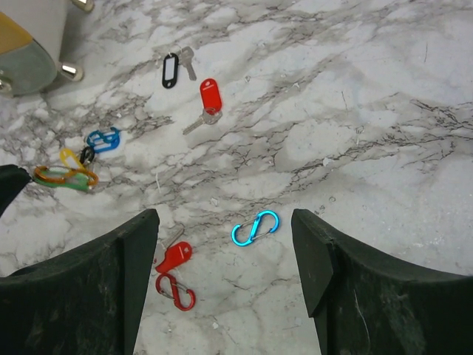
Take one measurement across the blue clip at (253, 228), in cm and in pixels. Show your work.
Physical size ~ 5.2 cm
Edge pixels: (232, 239), (277, 217)
Size in the image = sqrt((277 - 232)**2 + (239 - 217)**2) = 50 px
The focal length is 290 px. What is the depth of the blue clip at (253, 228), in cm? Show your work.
Distance = focal length * physical size / size in the image = 290 * 5.2 / 50 = 30.2 cm
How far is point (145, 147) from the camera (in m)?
0.364
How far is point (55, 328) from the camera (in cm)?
6.4
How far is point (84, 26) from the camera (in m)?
0.463
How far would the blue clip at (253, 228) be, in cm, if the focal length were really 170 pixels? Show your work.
Distance = focal length * physical size / size in the image = 170 * 5.2 / 50 = 17.7 cm
